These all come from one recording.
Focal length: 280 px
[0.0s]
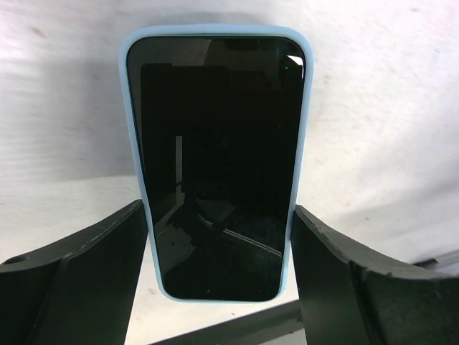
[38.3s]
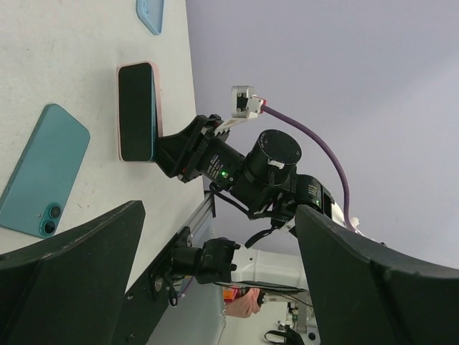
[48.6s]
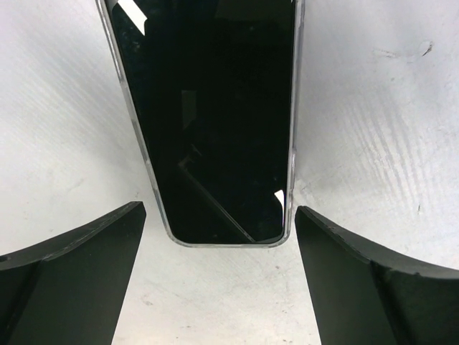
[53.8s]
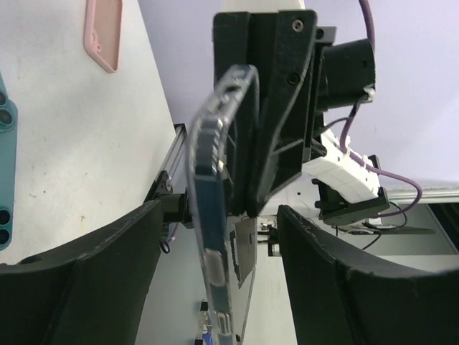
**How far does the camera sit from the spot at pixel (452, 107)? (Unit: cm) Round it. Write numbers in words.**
seventy-three centimetres

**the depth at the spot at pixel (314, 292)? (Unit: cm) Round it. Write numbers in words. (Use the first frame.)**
ten centimetres

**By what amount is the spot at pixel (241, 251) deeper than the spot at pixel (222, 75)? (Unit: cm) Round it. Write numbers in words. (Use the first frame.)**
four centimetres

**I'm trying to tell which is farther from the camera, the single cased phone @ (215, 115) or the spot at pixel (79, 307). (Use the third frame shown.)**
the single cased phone @ (215, 115)

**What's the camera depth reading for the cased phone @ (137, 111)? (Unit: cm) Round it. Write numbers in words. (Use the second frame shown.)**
forty-one centimetres

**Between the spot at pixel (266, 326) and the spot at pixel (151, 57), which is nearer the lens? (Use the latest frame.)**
the spot at pixel (151, 57)

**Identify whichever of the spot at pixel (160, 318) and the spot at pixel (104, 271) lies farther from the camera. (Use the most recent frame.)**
the spot at pixel (160, 318)

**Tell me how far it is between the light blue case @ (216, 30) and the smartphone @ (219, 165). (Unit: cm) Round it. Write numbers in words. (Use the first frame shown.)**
five centimetres

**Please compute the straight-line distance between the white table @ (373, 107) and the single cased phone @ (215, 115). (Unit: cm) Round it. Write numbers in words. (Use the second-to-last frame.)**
seven centimetres

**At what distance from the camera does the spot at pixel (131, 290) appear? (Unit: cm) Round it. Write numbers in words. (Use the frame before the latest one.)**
twenty-five centimetres

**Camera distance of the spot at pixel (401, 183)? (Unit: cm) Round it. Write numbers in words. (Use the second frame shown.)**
seventy-six centimetres

